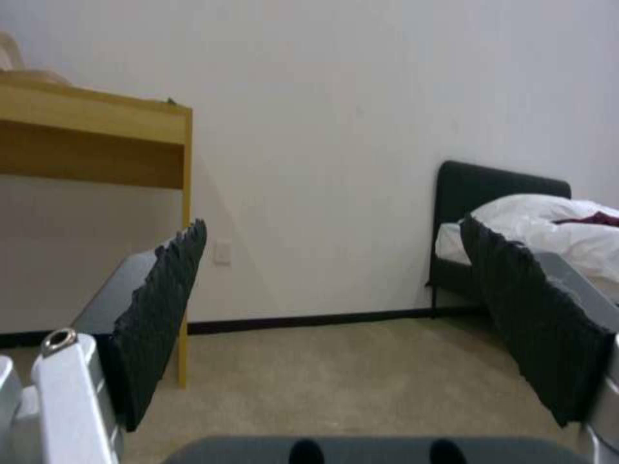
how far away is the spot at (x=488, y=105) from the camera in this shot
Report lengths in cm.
Around 228.3 centimetres
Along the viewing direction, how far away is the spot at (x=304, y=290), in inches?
Around 72.1 inches
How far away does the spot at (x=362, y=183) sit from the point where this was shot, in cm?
Around 193.6 centimetres
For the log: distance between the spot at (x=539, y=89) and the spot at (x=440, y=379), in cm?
Around 211.0 centimetres
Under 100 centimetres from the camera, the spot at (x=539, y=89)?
No
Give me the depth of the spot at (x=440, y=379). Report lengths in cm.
Around 139.0 centimetres
